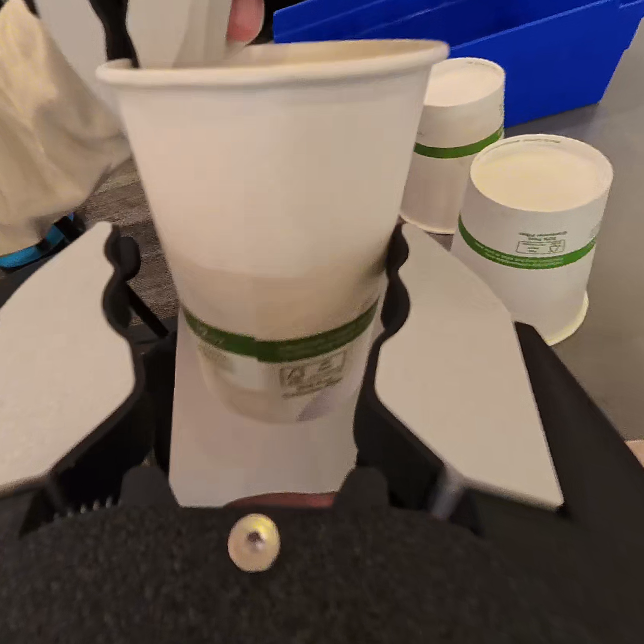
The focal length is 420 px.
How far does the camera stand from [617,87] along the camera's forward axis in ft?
1.35

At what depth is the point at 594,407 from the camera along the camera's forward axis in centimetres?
8.1

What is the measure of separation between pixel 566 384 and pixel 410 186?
0.932ft

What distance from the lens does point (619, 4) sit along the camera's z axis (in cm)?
31.8

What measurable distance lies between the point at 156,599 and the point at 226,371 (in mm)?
88

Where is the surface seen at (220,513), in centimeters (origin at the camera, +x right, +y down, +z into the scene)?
(-1.3, 2.3, 5.5)

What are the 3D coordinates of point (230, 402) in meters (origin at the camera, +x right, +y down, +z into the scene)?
(-0.033, 0.026, 0.147)

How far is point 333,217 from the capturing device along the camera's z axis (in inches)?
3.78

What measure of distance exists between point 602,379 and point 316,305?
0.23m

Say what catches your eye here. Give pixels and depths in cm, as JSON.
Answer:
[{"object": "blue bin", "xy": [518, 12], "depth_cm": 47.0}, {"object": "cup", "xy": [268, 185], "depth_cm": 8.6}]

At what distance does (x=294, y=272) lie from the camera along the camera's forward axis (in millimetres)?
104

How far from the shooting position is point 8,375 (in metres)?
0.07

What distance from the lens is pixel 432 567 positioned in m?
0.06

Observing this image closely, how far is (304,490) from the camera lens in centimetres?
27.1
